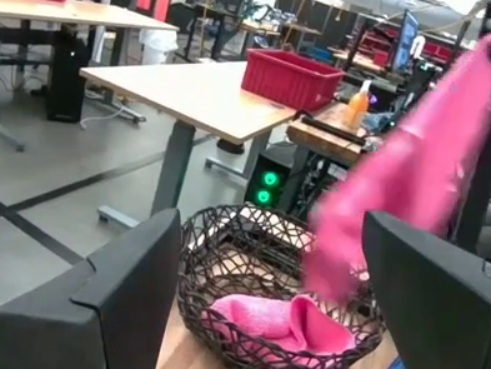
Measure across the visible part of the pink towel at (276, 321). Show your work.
Physical span ≈ 15.7 cm
Opposite edges: (224, 316), (346, 328)
Apparent span = √((346 - 224)² + (328 - 316)²) = 123 px
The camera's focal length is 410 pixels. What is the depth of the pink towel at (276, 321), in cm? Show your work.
Distance = focal length × physical span / apparent span = 410 × 15.7 / 123 = 52.3 cm
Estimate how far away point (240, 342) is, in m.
0.482
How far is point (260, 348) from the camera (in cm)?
48.2
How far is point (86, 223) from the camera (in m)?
2.127
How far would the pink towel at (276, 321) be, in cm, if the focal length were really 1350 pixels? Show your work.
Distance = focal length × physical span / apparent span = 1350 × 15.7 / 123 = 172.3 cm
